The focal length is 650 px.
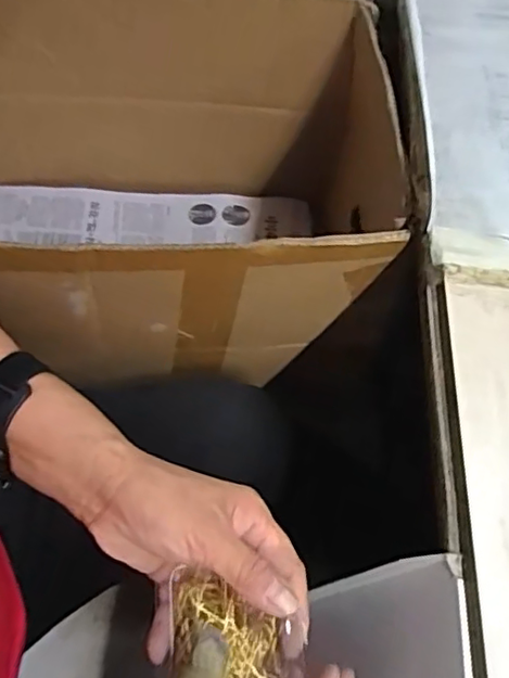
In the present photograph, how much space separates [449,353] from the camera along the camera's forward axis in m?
0.444

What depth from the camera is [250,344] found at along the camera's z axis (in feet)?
2.047

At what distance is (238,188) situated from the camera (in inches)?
35.40

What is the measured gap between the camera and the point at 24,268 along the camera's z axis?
485 millimetres

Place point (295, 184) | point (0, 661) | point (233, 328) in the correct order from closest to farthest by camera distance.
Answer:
point (0, 661) < point (233, 328) < point (295, 184)

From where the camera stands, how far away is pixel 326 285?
0.545 meters

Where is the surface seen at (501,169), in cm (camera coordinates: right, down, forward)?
(19.6, -13.8, 51.6)

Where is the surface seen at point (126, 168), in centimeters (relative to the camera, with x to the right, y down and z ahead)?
(-17.6, -23.6, 86.5)

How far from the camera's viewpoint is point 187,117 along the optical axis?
0.804 m

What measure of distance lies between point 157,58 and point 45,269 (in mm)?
364

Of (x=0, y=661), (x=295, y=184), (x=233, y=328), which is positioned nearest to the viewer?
(x=0, y=661)

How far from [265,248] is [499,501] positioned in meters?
0.234

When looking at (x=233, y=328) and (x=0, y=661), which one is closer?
(x=0, y=661)

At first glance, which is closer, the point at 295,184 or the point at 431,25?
the point at 431,25

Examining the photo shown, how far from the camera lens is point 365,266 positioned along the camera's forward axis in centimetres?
52.8

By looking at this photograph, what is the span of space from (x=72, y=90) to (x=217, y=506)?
23.65 inches

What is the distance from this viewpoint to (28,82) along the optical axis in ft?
2.454

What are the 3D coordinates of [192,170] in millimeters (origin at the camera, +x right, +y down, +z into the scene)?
(-86, -234, 872)

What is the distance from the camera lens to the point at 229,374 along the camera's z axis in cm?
66.0

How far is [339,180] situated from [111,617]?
0.746 metres

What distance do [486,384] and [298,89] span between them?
48.1 cm

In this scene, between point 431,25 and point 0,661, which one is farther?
point 431,25

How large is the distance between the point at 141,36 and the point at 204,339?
1.175 feet
